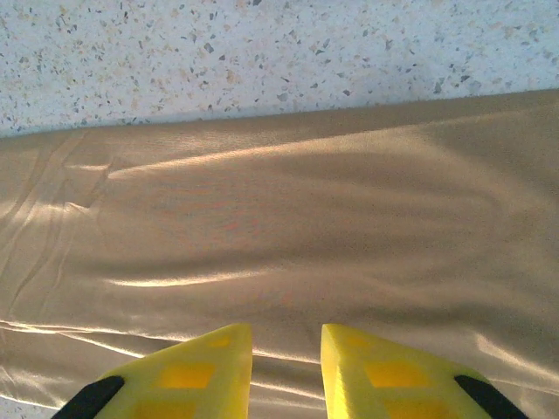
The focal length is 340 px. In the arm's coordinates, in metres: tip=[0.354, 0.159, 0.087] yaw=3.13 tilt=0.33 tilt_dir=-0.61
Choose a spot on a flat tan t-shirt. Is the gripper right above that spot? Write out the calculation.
Flat tan t-shirt: pixel (288, 218)
Going straight down, the gripper lands at: (328, 244)
Gap right in the image ≈ -0.019 m
Gap up in the image ≈ 0.012 m
Image right, in the arm's axes = (cos(yaw), sin(yaw)) = (cos(3.13), sin(3.13)) = (-1.000, 0.012)
Image up, in the arm's axes = (-sin(yaw), cos(yaw)) = (-0.012, -1.000)
Move = gap right * image right + gap up * image up = -0.019 * (-1.000, 0.012) + 0.012 * (-0.012, -1.000) = (0.019, -0.012) m
Target = tip + move = (0.354, 0.159) + (0.019, -0.012) = (0.373, 0.147) m
Length of the move = sqrt(0.019^2 + (-0.012)^2) = 0.022 m
Lined up (within 0.02 m)? 0.022 >= 0.02, so no
